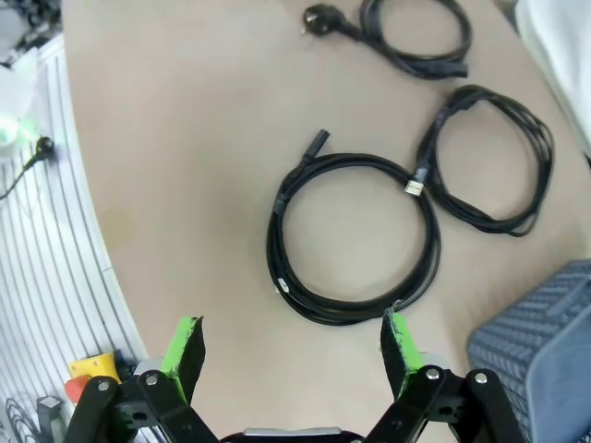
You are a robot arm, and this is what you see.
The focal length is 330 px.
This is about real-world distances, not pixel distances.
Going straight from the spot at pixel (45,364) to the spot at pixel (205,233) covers 17.7 inches.
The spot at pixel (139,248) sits 12.6 inches from the camera.
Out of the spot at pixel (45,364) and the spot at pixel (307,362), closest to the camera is the spot at pixel (307,362).
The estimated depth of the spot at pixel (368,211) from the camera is 12.6 inches.
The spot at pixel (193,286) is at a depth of 12.4 inches.
